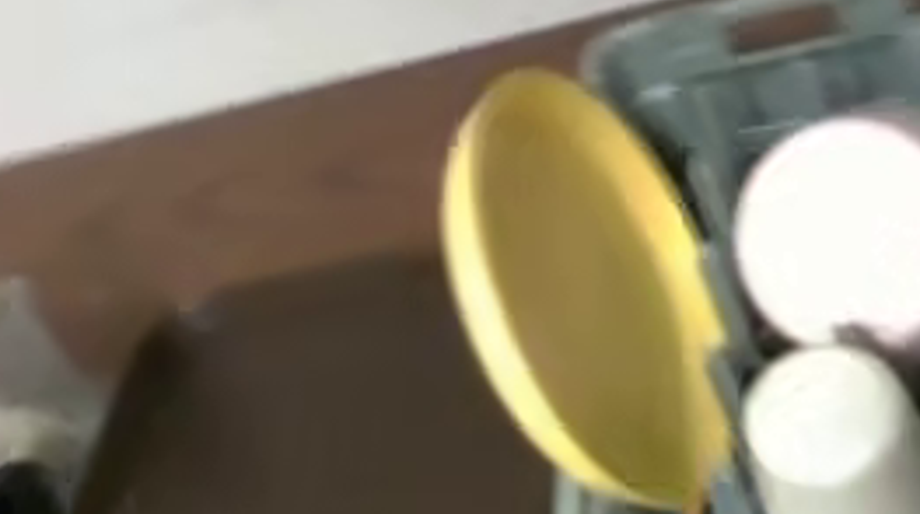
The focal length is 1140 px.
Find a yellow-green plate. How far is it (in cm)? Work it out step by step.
Position in the image: (592, 319)
Edges: (521, 71), (639, 503)
Size in pixels = √((639 − 521)² + (503 − 71)²) = 448 px
Real size ≈ 17.7 cm
Distance from the camera = focal length × real size ÷ size in pixels = 1140 × 17.7 ÷ 448 = 45.0 cm
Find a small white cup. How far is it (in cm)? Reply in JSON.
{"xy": [848, 463], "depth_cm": 38.1}
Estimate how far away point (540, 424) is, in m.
0.384
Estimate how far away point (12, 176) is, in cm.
89.0
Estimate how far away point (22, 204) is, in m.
0.859
